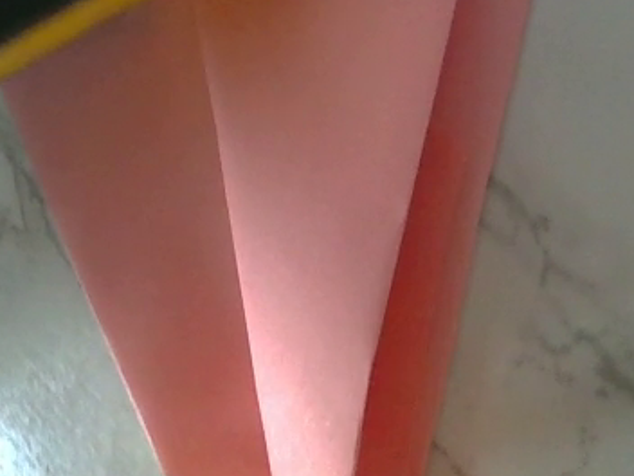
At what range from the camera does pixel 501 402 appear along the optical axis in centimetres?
8.8

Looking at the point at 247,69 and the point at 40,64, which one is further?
the point at 40,64

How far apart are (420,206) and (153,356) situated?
53 millimetres

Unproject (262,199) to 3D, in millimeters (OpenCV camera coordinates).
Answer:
(-8, -5, 99)

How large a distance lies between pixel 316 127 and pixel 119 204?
0.132 feet

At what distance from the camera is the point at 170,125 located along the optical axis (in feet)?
0.35

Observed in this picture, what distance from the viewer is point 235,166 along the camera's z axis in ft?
0.33

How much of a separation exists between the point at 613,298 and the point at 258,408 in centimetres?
5.0

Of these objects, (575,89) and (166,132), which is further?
(166,132)

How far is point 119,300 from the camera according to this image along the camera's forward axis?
120 mm

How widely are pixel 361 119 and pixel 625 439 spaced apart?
47 millimetres

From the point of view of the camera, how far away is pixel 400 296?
0.09m

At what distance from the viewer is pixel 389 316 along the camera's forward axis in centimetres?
9.2

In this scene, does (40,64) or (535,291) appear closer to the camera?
(535,291)

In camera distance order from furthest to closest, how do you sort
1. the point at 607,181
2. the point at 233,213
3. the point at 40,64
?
1. the point at 40,64
2. the point at 233,213
3. the point at 607,181

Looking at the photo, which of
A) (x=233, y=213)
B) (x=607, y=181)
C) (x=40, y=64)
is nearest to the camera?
(x=607, y=181)

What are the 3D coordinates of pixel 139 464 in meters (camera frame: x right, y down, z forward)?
(-0.032, 0.041, 0.124)

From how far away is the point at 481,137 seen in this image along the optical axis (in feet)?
0.28

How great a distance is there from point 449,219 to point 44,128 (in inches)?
3.07

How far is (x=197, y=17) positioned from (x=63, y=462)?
0.09 meters

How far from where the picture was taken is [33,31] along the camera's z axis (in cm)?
6.5

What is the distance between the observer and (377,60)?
89mm

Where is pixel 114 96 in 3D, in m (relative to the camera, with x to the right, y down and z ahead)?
(-0.033, -0.023, 0.113)
